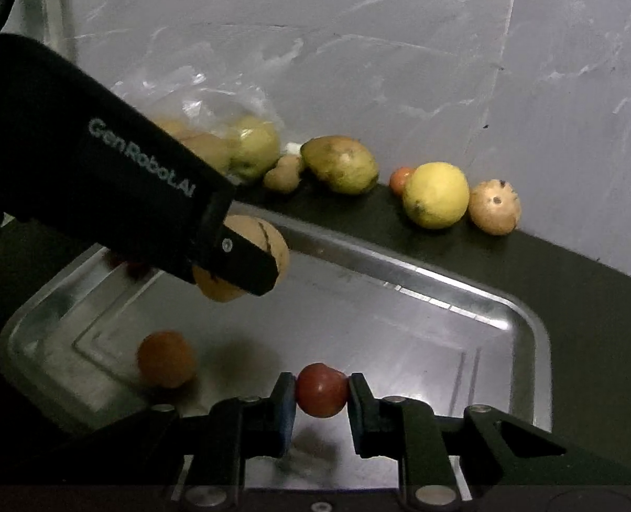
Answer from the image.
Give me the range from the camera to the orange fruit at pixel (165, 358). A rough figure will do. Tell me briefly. About 18 centimeters.
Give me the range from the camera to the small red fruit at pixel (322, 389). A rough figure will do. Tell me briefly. About 13 centimeters.
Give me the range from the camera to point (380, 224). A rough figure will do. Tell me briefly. About 33 centimeters.
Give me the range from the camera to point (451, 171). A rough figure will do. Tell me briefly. About 30 centimeters.
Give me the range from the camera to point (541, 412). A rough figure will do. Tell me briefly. About 17 centimeters.
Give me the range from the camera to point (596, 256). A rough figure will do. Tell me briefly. About 32 centimeters.
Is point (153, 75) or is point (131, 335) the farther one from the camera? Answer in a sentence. Point (153, 75) is deeper.
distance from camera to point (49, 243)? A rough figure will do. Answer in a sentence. The depth is 27 centimeters.
